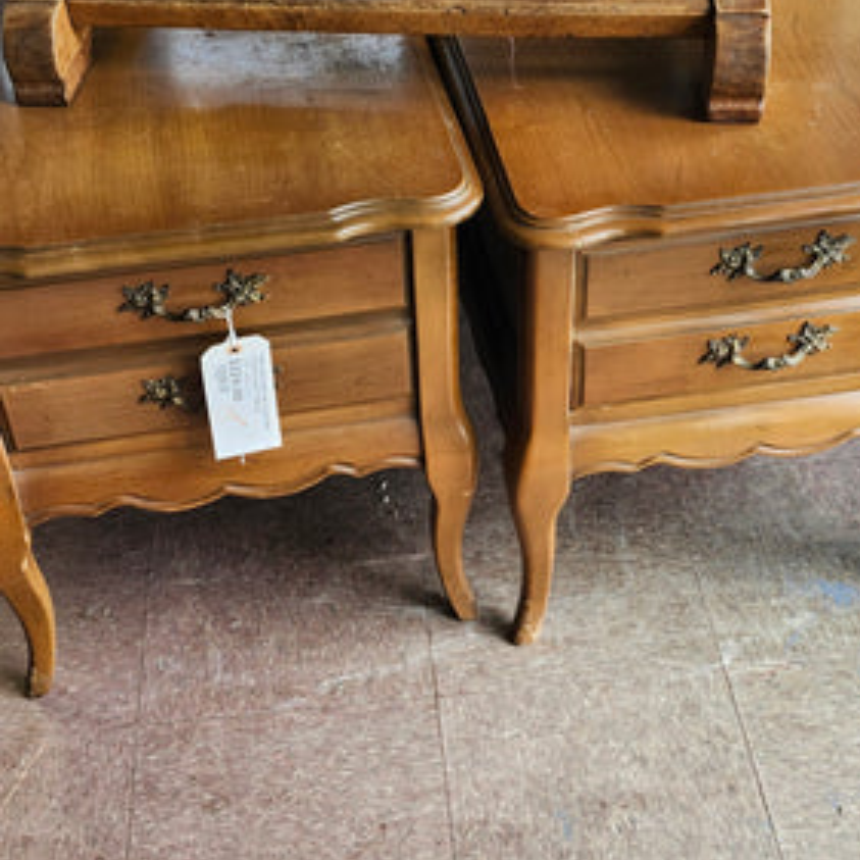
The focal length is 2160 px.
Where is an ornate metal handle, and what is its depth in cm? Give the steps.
Pixel: (194, 316)
Edges: (117, 307), (261, 292)
Size in pixels = √((261 - 117)² + (307 - 292)²) = 145 px
Physical size ≈ 13.1 cm
Distance from the camera = focal length · physical size / size in pixels = 2160 · 13.1 / 145 = 195.1 cm
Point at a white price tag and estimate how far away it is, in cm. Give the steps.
Pixel: (240, 396)
Edges: (237, 338), (243, 457)
Size in pixels = √((243 - 237)² + (457 - 338)²) = 119 px
Physical size ≈ 11.2 cm
Distance from the camera = focal length · physical size / size in pixels = 2160 · 11.2 / 119 = 203.3 cm
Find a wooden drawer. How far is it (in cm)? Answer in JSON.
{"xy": [769, 341], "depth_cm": 211.1}
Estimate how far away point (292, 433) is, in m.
2.105
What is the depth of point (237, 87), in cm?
205.5
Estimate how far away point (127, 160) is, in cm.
196.3
